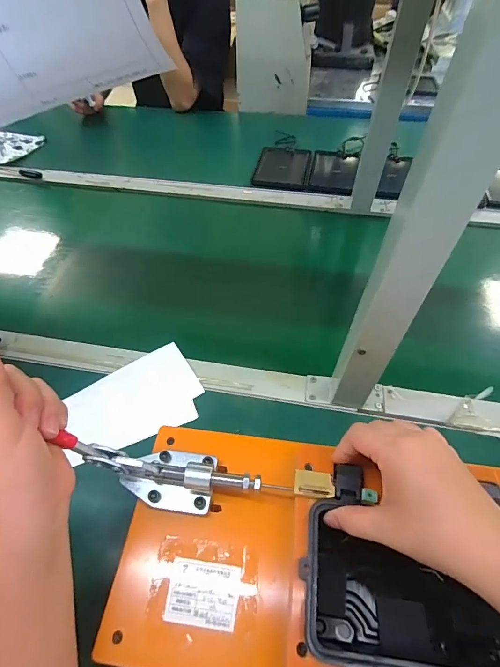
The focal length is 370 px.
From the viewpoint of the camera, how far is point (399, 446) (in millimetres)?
253

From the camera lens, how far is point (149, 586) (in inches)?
11.39

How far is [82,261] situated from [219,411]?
0.428 m

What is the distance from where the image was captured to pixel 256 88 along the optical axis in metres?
1.008

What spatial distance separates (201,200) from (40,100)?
1.604 ft

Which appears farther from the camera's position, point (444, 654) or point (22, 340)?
point (22, 340)

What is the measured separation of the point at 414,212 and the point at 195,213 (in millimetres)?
561

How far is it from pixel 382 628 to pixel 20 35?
1.697 feet

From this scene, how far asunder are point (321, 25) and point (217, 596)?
143.3cm

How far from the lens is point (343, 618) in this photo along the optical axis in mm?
310

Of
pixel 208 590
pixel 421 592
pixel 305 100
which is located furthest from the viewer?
pixel 305 100

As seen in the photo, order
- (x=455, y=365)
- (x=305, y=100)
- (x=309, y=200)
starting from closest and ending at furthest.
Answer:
(x=309, y=200) < (x=305, y=100) < (x=455, y=365)

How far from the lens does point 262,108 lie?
103.5 centimetres

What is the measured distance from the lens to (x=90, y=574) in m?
0.374

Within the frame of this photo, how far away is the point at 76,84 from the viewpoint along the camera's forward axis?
26.5cm

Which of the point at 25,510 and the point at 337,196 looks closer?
the point at 25,510

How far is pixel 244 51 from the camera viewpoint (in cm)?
95.7

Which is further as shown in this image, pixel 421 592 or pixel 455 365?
pixel 455 365

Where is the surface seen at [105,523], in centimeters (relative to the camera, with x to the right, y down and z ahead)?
(-15.7, 20.6, 39.5)

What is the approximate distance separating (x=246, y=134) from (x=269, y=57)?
0.192 metres

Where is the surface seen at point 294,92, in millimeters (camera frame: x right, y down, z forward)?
(122, -657, 995)

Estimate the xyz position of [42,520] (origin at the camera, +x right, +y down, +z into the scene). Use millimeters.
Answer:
(-127, 115, 224)

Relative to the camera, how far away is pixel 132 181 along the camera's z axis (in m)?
0.813
